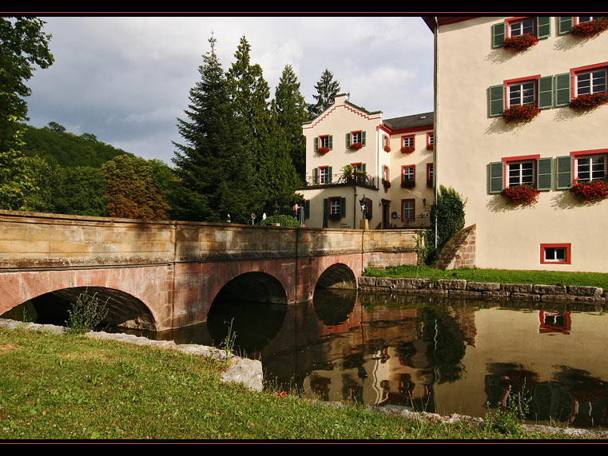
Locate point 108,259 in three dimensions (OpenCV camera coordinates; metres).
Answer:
(-4.08, 0.65, 8.21)

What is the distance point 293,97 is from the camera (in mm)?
41493

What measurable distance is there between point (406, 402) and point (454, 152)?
16608mm

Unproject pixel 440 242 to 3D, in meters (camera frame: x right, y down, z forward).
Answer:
(7.14, 0.75, 19.98)

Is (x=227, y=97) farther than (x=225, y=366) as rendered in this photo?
Yes

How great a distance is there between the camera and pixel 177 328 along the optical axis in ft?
31.9

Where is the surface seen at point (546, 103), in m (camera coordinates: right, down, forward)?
(11.19, -5.74, 17.46)

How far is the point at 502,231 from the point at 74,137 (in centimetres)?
7423

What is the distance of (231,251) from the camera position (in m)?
11.4

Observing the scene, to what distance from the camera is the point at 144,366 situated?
5201 mm

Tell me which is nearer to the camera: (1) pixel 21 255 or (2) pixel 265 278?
(1) pixel 21 255

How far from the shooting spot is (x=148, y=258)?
9.07 m

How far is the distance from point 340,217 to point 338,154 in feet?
19.9

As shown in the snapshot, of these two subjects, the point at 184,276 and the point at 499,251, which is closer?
the point at 184,276

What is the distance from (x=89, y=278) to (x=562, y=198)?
60.7 feet

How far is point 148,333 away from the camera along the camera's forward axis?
30.9 feet

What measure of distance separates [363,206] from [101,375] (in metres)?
17.1

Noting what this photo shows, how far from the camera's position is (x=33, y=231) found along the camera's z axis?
6.97 meters

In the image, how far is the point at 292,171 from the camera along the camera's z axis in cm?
3261

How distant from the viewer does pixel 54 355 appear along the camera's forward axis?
5.26 m

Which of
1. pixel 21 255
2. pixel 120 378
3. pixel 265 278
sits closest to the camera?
pixel 120 378

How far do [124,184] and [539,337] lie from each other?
44986mm

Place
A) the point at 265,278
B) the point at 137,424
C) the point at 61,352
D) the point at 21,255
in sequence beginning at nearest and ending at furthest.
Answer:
the point at 137,424
the point at 61,352
the point at 21,255
the point at 265,278
